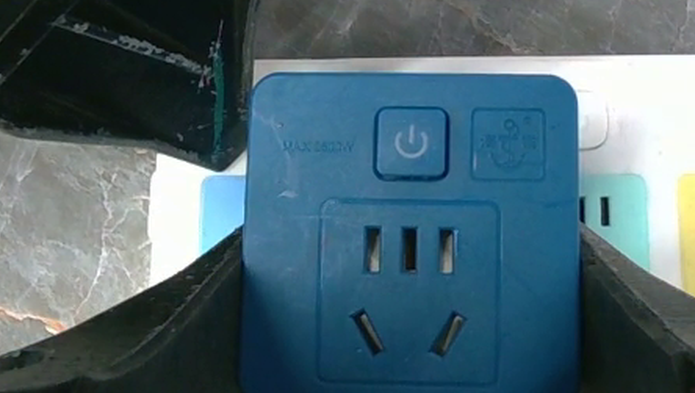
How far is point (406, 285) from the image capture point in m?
0.116

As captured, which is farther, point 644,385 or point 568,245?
point 568,245

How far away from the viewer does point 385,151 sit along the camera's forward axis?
0.120 meters

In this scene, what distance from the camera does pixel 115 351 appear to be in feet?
0.273

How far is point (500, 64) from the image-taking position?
0.197m

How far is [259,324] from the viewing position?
0.120 metres

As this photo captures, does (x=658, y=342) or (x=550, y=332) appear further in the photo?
(x=550, y=332)

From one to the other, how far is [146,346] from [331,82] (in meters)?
0.058

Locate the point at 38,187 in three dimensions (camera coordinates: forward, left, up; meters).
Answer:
(0.228, 0.098, 0.003)

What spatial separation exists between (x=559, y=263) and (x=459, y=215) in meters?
0.019

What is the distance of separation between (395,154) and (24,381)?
0.069 meters

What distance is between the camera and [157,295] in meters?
0.105

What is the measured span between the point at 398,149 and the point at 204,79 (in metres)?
0.057

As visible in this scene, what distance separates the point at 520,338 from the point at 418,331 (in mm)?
17

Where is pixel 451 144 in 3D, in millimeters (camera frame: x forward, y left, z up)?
(119, -19, 9)

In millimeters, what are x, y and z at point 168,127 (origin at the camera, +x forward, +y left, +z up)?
(159, 40, 16)

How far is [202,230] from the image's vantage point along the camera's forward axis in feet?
0.609

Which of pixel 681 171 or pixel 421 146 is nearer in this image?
pixel 421 146

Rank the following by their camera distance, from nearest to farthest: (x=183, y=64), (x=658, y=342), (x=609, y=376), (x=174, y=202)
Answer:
(x=658, y=342) < (x=609, y=376) < (x=183, y=64) < (x=174, y=202)

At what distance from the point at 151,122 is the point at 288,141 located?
0.152 feet

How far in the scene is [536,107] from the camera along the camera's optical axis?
4.64 inches

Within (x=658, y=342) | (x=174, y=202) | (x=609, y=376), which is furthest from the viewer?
(x=174, y=202)

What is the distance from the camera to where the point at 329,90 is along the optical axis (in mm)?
123
